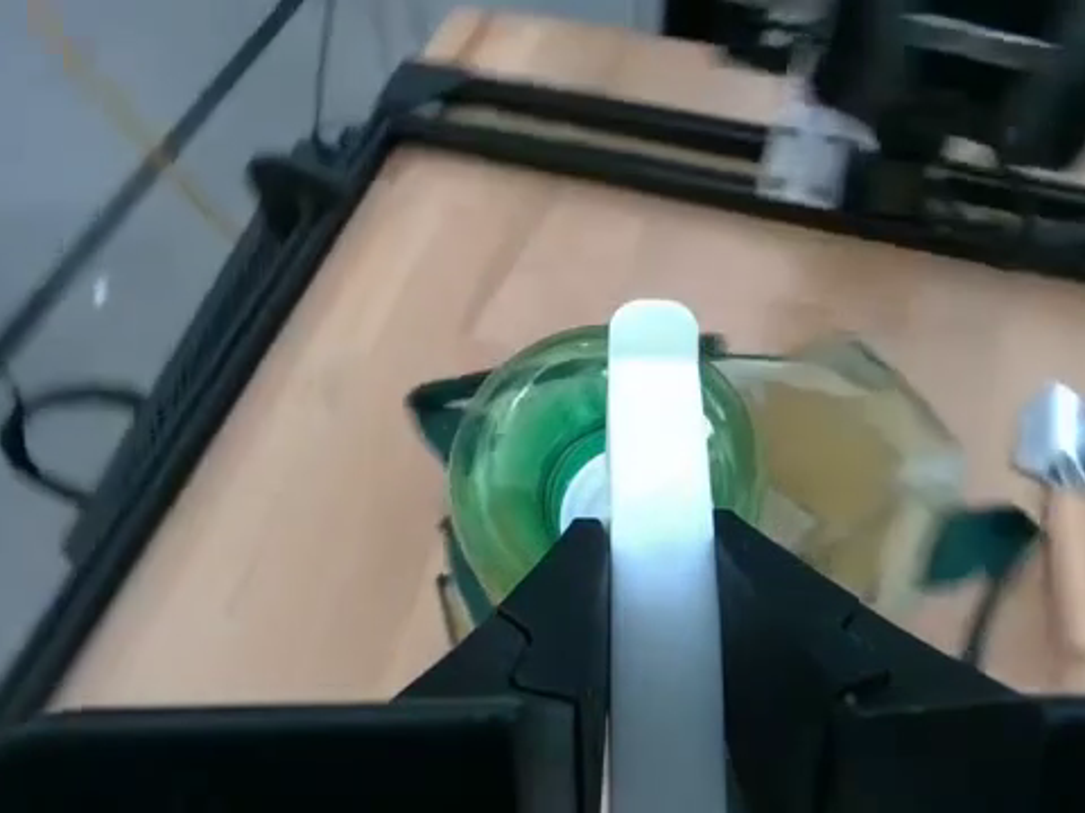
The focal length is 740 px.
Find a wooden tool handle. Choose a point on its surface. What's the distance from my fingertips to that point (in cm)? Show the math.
Where the fingertips would meet: pixel (643, 541), depth ≈ 11.0 cm
Wooden tool handle: pixel (1074, 601), depth ≈ 38.0 cm
Forward = object depth - fingertip depth = 38.0 - 11.0 = 27.0 cm
Right of the fingertips ≈ 25.1 cm
Down from the fingertips ≈ 7.9 cm
Distance = √(forward² + right² + down²) = √(27.0² + 25.1² + 7.9²) = 37.7 cm
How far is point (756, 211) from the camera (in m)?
0.52
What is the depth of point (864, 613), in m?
0.07
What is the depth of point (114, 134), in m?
1.82
